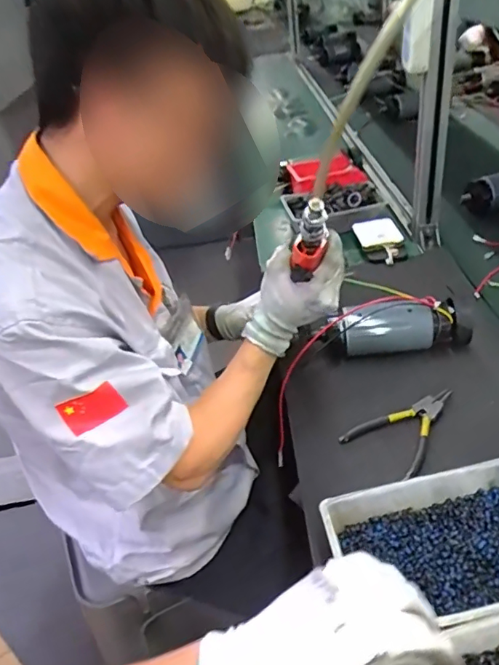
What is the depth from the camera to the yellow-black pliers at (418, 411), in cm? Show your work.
Edges: (338, 442), (451, 393)
Physical size across the view ≈ 15.6 cm
Size in pixels = √((451 − 338)² + (442 − 393)²) = 123 px
Focal length ≈ 520 px
Depth = focal length × physical size / size in pixels = 520 × 15.6 / 123 = 66.0 cm
